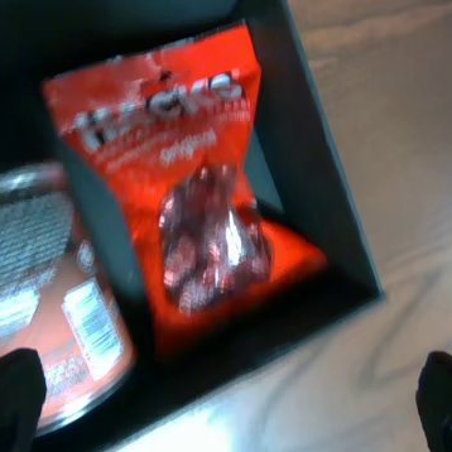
Depth-wise, along the approach, the red foil snack bag near (153, 111) lies in front of the fingers by 13.8 cm.
In my own camera frame, to point at the red foil snack bag near (153, 111) I have to go up.
To line up with the red foil snack bag near (153, 111), the gripper must shift left.
